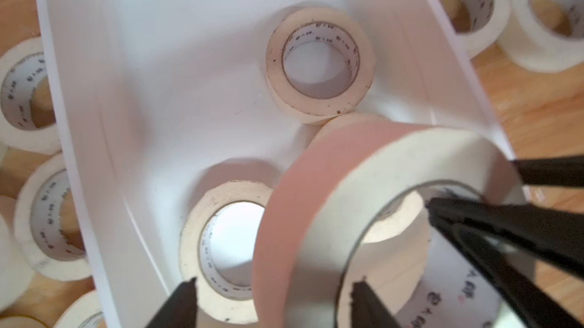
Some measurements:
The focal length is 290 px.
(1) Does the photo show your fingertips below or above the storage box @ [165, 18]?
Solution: Below
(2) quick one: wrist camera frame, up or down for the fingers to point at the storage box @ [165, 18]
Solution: Up
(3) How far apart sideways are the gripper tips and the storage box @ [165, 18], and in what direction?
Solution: 12.4 centimetres left
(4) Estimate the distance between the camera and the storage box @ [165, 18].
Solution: Roughly 34.6 centimetres
